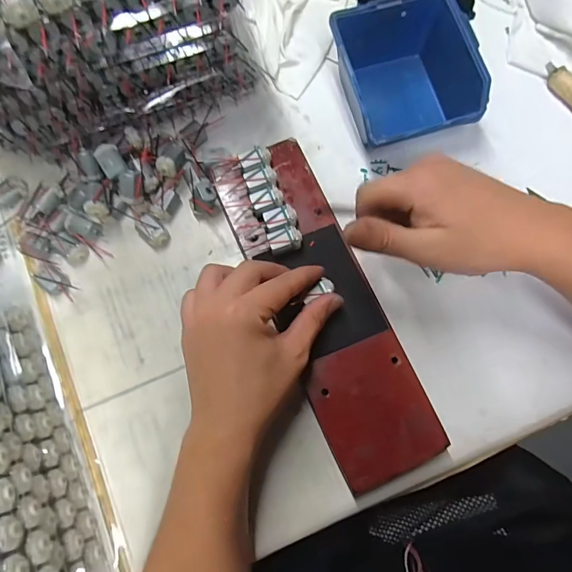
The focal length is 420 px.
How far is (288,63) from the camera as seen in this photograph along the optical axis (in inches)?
16.89

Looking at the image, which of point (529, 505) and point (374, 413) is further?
point (529, 505)

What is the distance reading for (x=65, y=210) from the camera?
0.380 m

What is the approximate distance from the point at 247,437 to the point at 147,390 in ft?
0.421

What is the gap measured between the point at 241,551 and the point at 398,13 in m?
0.462

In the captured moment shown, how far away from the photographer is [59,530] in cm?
28.5

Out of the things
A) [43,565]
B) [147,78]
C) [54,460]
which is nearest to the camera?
[43,565]

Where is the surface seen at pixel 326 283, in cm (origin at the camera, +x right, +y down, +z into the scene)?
(3.3, -0.1, 32.7)

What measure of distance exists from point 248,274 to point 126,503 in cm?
20.6

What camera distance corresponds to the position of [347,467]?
303 mm

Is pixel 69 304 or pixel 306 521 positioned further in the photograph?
pixel 69 304

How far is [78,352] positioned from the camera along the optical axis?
0.358 metres

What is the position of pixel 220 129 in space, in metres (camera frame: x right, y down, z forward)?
(-0.064, -0.152, 0.416)

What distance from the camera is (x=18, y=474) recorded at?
269mm

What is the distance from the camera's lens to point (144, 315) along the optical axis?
14.50 inches

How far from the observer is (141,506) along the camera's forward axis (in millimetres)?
323

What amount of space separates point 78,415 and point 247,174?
245 mm

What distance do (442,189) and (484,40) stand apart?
27.7cm

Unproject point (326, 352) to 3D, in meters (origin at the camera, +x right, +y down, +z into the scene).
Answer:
(0.033, 0.054, 0.327)

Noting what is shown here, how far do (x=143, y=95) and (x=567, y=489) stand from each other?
21.47 inches

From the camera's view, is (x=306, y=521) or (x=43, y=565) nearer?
(x=43, y=565)

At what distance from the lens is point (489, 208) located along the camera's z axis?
26.4cm

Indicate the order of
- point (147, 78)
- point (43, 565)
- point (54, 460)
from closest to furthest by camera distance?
point (43, 565), point (54, 460), point (147, 78)
